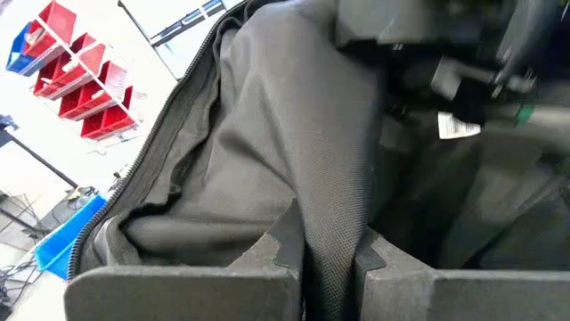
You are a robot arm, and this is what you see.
Out of the spot at pixel <22, 274> and the spot at pixel <57, 52>, which one is the farther away?
spot at pixel <57, 52>
Which one's nearer, the spot at pixel <118, 152> or the spot at pixel <101, 48>?
spot at pixel <101, 48>
Which is further into the scene, the spot at pixel <33, 227> or the spot at pixel <63, 267>?
spot at pixel <33, 227>
